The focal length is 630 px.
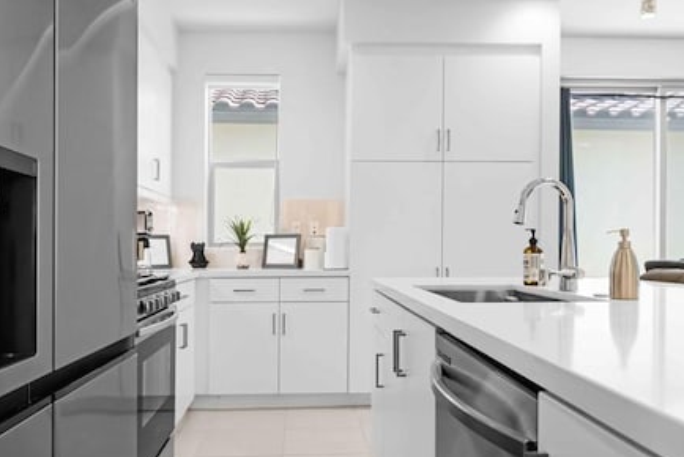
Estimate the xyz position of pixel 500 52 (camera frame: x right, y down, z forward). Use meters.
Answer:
(1.06, -1.17, 4.31)

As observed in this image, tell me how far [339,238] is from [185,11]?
1.92m

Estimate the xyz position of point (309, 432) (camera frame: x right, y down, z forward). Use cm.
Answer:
(-18, 117, 356)

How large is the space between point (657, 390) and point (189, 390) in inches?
140

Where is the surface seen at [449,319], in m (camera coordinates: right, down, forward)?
(0.20, 0.17, 1.19)

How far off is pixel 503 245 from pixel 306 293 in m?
1.36

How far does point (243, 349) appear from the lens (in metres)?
4.13

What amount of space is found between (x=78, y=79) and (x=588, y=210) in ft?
16.1

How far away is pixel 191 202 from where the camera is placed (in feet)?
15.8

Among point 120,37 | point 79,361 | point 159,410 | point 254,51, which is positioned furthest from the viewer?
point 254,51

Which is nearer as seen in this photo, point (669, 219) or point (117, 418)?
point (117, 418)

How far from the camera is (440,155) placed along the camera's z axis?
424cm

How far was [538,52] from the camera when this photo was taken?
432 centimetres

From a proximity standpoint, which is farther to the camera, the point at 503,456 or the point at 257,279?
the point at 257,279

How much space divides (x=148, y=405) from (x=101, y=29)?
1.61 meters

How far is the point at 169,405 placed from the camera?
110 inches

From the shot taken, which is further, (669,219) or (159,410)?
(669,219)

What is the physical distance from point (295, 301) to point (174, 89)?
1.91m

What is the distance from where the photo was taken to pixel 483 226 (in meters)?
4.26

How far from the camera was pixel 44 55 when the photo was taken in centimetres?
90

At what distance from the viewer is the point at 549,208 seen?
4.35 m

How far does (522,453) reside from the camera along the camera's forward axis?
2.47 ft

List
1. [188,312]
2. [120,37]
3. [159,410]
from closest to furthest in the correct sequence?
[120,37] < [159,410] < [188,312]
